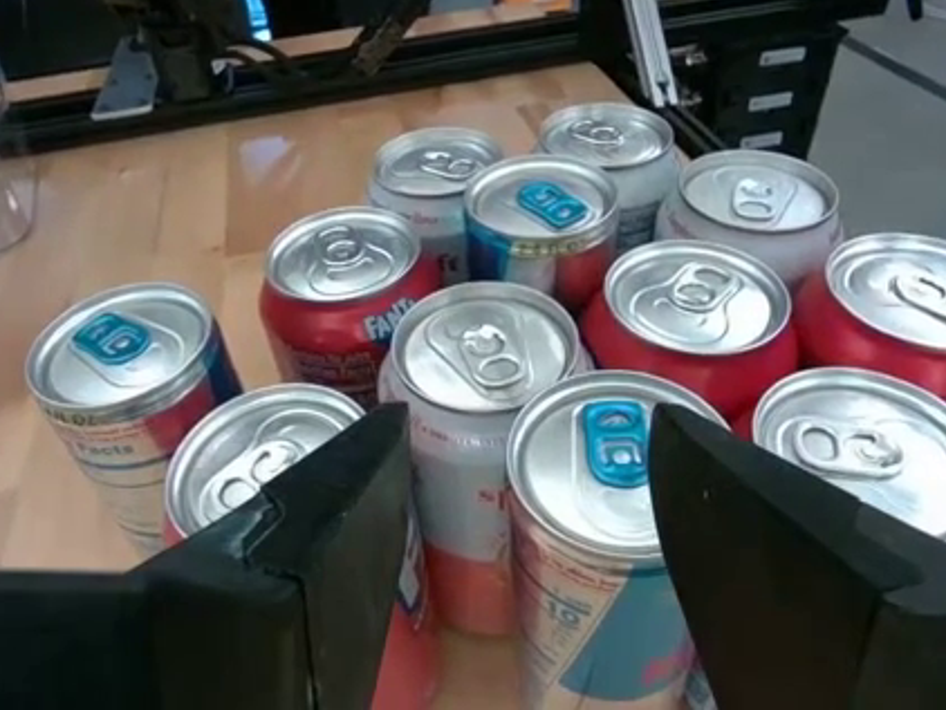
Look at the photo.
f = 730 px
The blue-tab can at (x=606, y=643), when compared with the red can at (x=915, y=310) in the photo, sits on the left.
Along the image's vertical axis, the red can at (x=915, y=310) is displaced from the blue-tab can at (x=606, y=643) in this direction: up.
